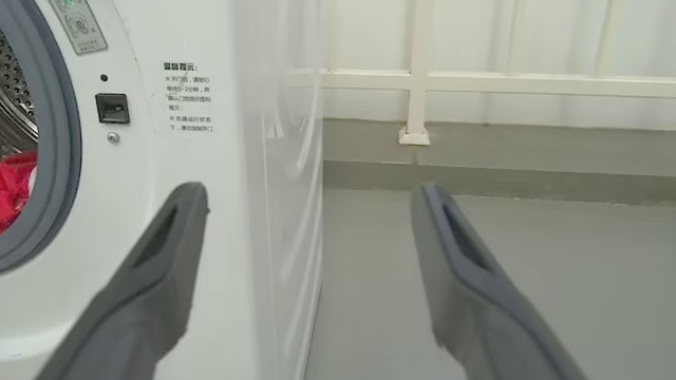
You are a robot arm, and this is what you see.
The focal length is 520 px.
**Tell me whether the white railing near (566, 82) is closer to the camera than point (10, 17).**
no

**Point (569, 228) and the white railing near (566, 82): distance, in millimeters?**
approx. 352 millimeters

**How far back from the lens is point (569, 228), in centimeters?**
approx. 111.9 centimeters

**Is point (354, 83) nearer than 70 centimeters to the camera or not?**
no

